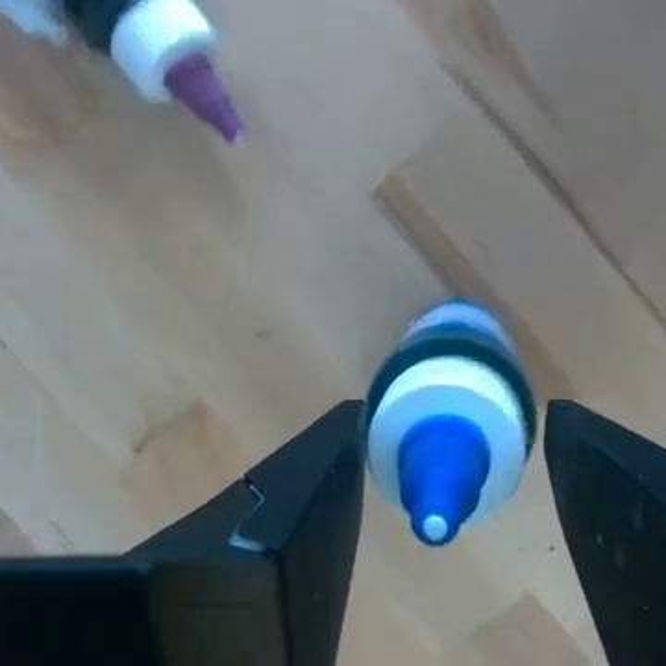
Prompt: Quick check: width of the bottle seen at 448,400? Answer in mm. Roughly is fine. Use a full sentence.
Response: To fit around the bottle seen at 448,400, the fingers should spread 33 millimeters.

